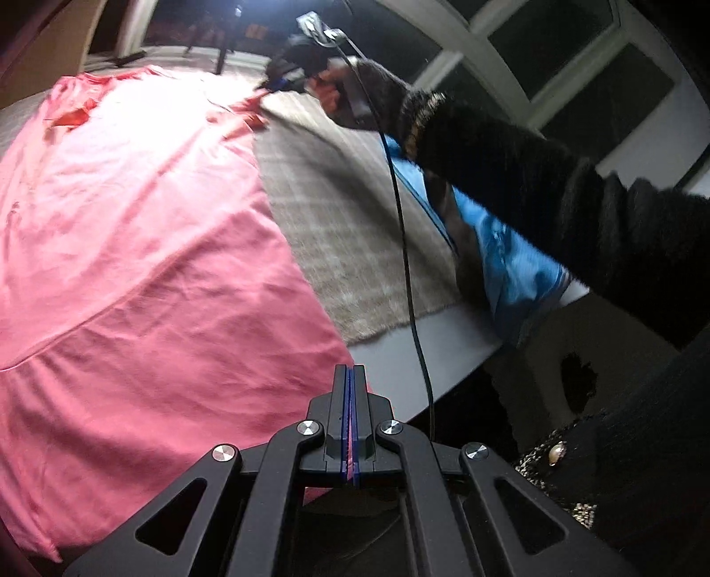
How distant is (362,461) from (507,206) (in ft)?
0.965

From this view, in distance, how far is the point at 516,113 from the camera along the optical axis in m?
0.841

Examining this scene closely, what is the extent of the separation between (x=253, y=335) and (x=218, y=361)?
0.099 ft

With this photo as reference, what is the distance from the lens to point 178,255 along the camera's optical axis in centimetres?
16.7

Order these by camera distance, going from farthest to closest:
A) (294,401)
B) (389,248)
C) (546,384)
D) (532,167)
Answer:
(546,384), (389,248), (532,167), (294,401)

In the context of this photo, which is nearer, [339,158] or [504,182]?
[504,182]

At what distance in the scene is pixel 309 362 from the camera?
187 mm

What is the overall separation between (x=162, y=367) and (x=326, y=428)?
0.378 feet

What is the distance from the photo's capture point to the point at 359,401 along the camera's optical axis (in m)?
0.095

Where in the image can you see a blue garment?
(510, 262)

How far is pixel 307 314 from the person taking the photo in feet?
0.667

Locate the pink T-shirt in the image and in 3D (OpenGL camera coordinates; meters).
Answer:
(146, 249), at (-0.148, 0.037, -0.155)

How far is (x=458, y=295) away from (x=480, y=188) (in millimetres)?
145

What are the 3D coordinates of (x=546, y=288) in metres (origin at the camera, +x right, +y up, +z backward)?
(0.302, 0.018, -0.343)

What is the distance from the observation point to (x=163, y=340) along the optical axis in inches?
5.45

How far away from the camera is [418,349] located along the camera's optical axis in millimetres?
259

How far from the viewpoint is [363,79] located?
242mm

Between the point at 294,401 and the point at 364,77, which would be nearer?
the point at 294,401

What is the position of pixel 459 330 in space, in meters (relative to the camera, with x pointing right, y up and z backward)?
(0.131, -0.037, -0.312)
